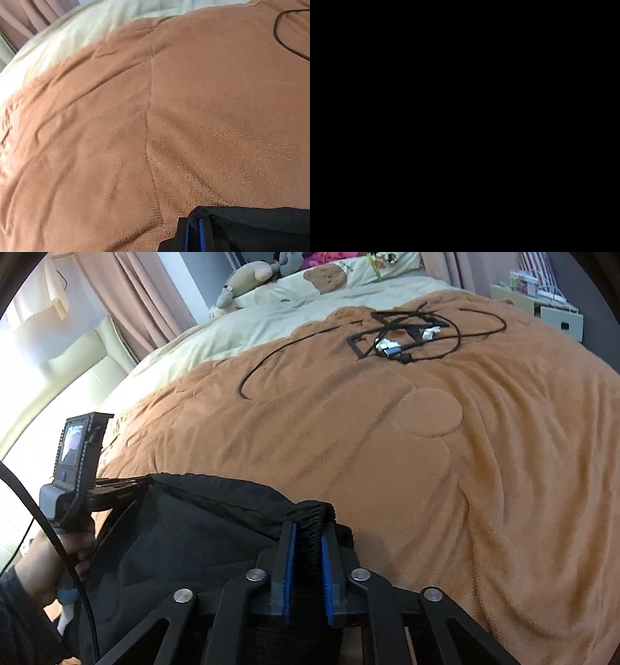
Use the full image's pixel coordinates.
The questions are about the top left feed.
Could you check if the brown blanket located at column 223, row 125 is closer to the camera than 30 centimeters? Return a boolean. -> true
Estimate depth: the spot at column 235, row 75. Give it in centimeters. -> about 17.1 centimeters
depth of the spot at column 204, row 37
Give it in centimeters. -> about 25.3 centimeters
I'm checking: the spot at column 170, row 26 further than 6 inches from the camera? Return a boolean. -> true
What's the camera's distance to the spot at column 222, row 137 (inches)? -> about 5.1 inches
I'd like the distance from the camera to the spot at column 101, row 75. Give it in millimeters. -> about 294 millimeters
